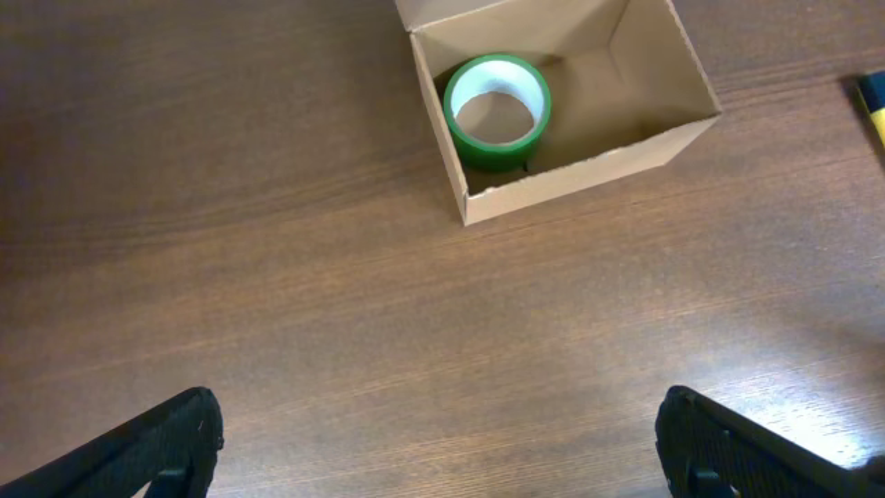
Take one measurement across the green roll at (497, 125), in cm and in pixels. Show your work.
Physical span ~ 9.7 cm
Opposite edges: (497, 54), (497, 170)
Span in the image = 170 - 54 = 116 px
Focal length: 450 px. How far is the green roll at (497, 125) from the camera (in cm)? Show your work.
Distance = focal length * physical span / span in the image = 450 * 9.7 / 116 = 37.6 cm
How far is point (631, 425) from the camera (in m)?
0.37
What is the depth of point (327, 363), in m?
0.40
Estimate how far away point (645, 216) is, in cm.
40.4
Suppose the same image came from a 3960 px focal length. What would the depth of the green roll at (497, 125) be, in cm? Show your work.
Distance = focal length * physical span / span in the image = 3960 * 9.7 / 116 = 331.1 cm
